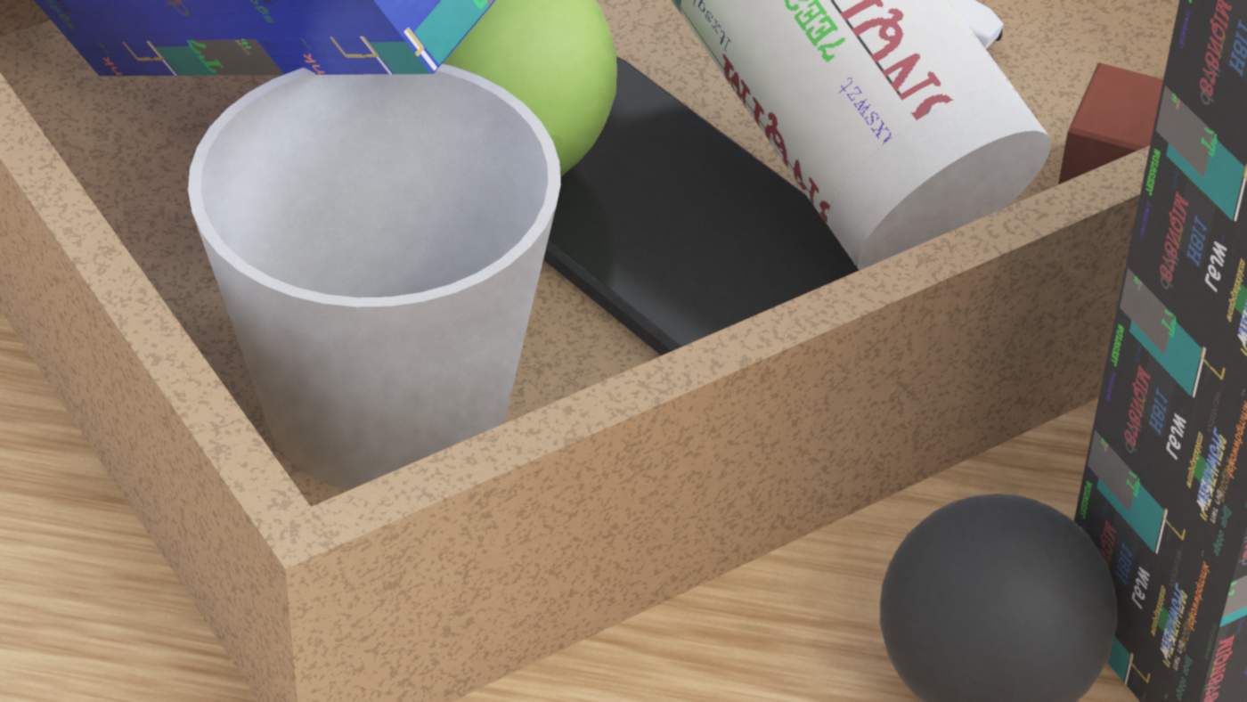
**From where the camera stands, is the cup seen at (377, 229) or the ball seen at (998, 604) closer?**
The nearer to the camera, of the cup seen at (377, 229) and the ball seen at (998, 604), is the ball.

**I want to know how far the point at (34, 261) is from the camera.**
The estimated depth of the point at (34, 261) from the camera is 0.744 meters.

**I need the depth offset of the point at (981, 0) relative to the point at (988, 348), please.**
The depth gap between the point at (988, 348) and the farther point at (981, 0) is 0.160 meters.

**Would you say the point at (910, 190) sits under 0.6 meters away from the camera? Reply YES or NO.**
NO

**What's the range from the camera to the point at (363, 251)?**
From where the picture was taken, the point at (363, 251) is about 0.780 meters away.

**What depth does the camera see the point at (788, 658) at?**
Relative to the camera, the point at (788, 658) sits at a depth of 0.723 meters.

